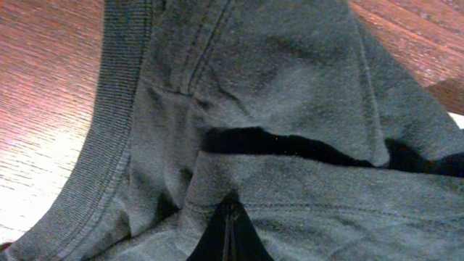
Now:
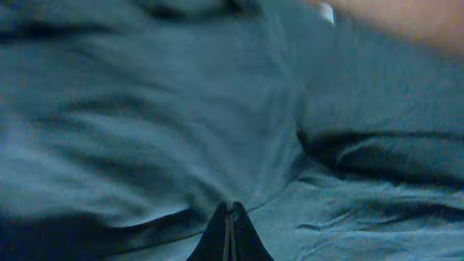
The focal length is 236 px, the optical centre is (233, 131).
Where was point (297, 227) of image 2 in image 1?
out of view
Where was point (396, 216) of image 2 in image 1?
out of view
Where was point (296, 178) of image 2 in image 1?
out of view
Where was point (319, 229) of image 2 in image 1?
out of view
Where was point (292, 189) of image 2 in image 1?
out of view
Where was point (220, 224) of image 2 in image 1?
on the gripper
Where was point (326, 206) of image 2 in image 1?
out of view
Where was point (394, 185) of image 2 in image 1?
out of view
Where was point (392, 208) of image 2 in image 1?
out of view
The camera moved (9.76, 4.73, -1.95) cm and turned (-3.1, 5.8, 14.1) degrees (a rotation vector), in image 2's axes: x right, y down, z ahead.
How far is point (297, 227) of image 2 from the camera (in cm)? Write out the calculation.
In image 1: out of view, so can't triangulate
Estimated depth: about 19.4 cm
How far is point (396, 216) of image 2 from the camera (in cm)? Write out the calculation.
In image 1: out of view, so can't triangulate
Estimated depth: about 20.5 cm
